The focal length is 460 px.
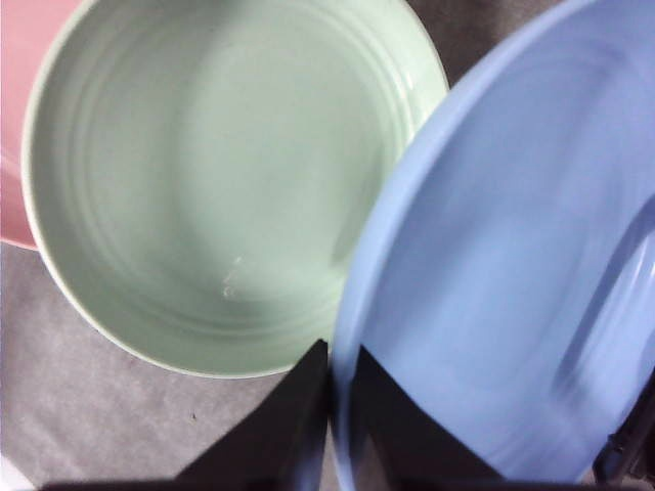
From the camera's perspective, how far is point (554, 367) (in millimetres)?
217

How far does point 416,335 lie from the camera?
15.5 centimetres

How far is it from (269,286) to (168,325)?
0.182ft

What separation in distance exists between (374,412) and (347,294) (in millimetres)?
30

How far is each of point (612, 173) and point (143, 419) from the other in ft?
1.133

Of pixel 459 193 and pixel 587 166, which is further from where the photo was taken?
pixel 587 166

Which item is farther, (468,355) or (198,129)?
(198,129)

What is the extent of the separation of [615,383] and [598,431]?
2.5cm

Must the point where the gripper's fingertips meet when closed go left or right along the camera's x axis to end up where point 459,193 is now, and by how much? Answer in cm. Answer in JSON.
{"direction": "right", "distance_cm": 3.7}

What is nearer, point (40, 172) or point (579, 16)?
point (579, 16)

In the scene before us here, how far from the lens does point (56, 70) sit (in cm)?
16.4

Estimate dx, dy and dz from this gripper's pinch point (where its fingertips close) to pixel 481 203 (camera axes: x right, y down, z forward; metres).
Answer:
(0.046, -0.043, 0.027)

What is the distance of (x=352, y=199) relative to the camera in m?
0.251

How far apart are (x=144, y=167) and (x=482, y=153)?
14.9 cm

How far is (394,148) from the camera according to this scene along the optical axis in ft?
0.801

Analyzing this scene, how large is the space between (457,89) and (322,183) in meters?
0.144

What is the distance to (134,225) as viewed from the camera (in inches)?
8.29

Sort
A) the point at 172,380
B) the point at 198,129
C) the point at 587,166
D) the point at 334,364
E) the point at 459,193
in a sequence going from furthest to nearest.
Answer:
the point at 172,380 → the point at 198,129 → the point at 587,166 → the point at 459,193 → the point at 334,364

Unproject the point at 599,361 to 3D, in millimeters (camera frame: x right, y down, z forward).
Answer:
(126, 57, 223)

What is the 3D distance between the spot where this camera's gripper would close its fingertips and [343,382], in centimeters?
1.9

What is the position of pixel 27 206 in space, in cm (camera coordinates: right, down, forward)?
(-11.5, -1.4, 17.3)

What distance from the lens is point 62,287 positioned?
186mm

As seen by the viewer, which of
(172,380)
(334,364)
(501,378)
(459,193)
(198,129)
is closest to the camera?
(334,364)

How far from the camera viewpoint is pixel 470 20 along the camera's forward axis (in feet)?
0.902

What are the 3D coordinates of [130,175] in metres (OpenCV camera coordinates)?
(-0.091, -0.031, 0.206)

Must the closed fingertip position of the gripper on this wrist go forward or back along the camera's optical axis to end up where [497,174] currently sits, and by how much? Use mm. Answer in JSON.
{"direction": "forward", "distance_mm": 24}

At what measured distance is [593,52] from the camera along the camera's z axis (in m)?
0.140
